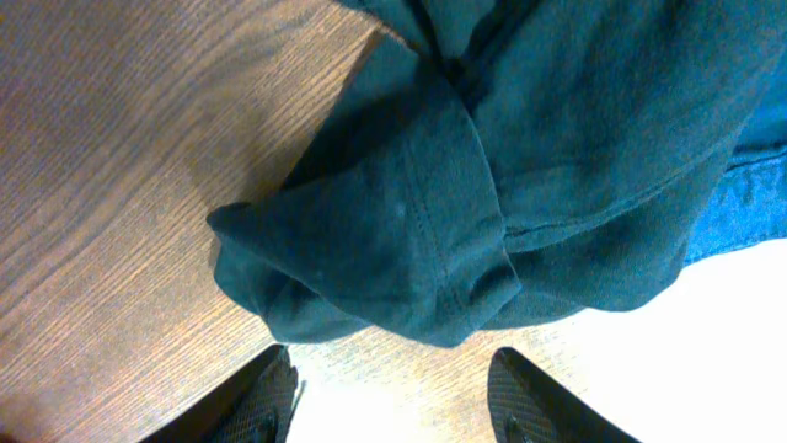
the navy garment at 487,204 approach-axis distance ahead of gripper:
43 millimeters
the navy garment at 487,204 above/below tool axis (wrist cam):
Up 24 millimeters
the navy garment at 487,204 L-R distance from jaws:
Right 30 millimeters
